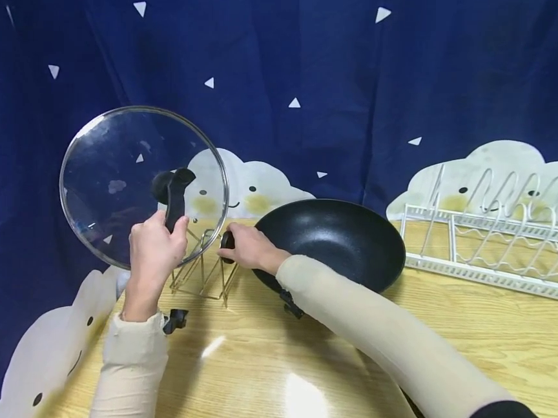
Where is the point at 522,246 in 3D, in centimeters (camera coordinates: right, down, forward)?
(49.7, 8.4, 67.6)

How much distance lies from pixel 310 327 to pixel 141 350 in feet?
1.026

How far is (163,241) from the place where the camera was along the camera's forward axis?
1.290 ft

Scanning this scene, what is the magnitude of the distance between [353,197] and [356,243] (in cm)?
13.2

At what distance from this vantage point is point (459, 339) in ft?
1.771

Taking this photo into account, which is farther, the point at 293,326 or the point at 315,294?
the point at 293,326

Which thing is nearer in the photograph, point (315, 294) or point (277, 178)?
point (315, 294)

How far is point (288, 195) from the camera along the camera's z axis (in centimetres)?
78.3

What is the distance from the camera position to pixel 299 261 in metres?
0.440

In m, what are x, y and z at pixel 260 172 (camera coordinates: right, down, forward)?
(-0.045, -0.099, 0.750)

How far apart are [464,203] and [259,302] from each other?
1.693 feet

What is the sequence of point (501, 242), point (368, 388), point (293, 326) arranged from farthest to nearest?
point (501, 242)
point (293, 326)
point (368, 388)

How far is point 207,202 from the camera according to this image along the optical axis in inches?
31.51

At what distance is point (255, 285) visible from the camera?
659mm

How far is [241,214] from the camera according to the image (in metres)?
0.830

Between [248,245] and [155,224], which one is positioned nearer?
[155,224]

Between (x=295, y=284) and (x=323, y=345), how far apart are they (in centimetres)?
19.3

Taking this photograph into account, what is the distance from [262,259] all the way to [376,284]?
23.3 centimetres

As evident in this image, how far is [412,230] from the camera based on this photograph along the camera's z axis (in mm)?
744

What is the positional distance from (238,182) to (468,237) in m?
0.544

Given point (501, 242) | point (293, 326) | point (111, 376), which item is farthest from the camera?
point (501, 242)

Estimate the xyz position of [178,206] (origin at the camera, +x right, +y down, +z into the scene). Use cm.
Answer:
(-15.3, -0.5, 46.2)

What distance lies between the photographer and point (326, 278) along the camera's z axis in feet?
1.365
